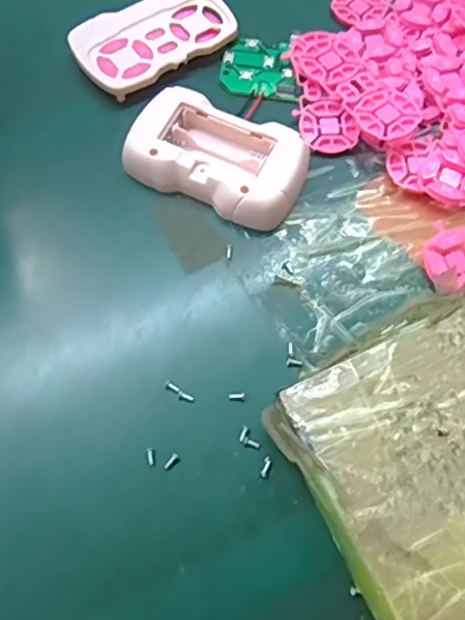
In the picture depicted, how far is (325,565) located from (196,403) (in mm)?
79

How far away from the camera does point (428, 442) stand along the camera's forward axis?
0.21m

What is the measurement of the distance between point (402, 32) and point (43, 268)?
238mm

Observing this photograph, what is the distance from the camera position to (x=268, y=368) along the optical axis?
246mm

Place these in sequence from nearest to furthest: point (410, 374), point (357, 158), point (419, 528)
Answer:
1. point (419, 528)
2. point (410, 374)
3. point (357, 158)

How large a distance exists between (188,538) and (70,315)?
10.9 cm

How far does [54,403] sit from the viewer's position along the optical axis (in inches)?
9.37

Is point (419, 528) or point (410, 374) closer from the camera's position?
point (419, 528)

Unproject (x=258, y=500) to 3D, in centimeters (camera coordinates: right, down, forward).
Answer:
(1.0, 7.5, 22.6)

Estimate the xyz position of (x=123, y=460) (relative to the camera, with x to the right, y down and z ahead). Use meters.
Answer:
(-0.044, 0.060, 0.229)

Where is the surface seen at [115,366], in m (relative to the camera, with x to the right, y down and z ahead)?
(-0.050, 0.024, 0.245)

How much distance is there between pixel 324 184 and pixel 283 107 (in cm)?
5.2

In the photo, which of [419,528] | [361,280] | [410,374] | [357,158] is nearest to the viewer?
[419,528]

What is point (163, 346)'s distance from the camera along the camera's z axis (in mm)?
250

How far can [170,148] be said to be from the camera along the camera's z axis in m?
0.27

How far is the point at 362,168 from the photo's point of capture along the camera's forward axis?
0.29 metres

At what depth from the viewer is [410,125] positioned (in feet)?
0.93

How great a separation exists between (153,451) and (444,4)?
29.5 centimetres

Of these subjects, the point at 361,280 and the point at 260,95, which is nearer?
the point at 361,280

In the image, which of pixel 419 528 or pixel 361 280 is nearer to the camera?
pixel 419 528

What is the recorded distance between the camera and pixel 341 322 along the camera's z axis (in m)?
0.26

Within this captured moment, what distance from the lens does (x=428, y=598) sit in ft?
0.63

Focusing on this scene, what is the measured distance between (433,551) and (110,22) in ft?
0.98
